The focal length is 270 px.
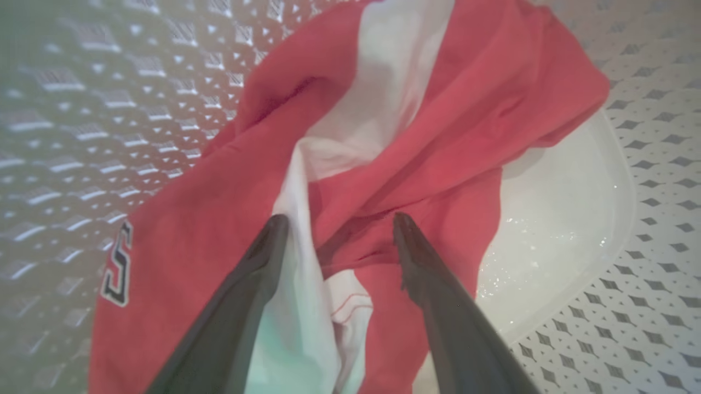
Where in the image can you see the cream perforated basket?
[82,109]

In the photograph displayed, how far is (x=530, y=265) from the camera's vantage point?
17.0cm

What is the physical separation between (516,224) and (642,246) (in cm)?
6.1

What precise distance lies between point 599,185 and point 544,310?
8.1cm

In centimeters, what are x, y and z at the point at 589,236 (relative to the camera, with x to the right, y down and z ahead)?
(14.9, 3.0, 16.0)

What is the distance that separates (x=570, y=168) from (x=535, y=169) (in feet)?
0.060

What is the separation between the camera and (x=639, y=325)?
0.126 meters

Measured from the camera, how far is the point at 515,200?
6.56 inches

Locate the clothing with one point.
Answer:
(438, 136)

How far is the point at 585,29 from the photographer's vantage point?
103 millimetres

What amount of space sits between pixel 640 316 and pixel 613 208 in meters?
0.057

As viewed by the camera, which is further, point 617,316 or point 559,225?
point 559,225

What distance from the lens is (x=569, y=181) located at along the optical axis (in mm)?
159

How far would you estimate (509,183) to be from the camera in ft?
0.542

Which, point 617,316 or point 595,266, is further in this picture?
point 595,266

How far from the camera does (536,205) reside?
0.168m

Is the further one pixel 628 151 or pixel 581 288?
pixel 581 288

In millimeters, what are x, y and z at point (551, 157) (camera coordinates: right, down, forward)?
(123, -18, 158)

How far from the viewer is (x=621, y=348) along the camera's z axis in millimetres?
126
